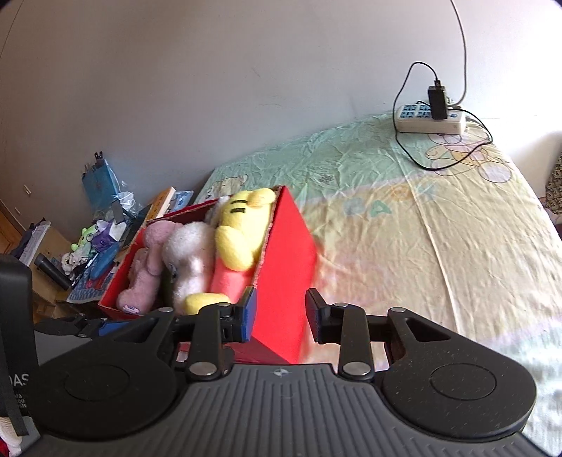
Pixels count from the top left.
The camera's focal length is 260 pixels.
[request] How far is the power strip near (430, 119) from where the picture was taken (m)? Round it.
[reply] 0.47 metres.
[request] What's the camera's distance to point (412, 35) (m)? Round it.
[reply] 0.45 metres.
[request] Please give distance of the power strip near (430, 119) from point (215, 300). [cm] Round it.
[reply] 54 centimetres.
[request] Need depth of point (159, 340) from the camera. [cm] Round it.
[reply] 7 centimetres.
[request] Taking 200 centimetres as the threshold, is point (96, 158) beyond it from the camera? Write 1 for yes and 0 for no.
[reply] 0
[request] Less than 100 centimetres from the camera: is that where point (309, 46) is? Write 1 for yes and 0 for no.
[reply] 1
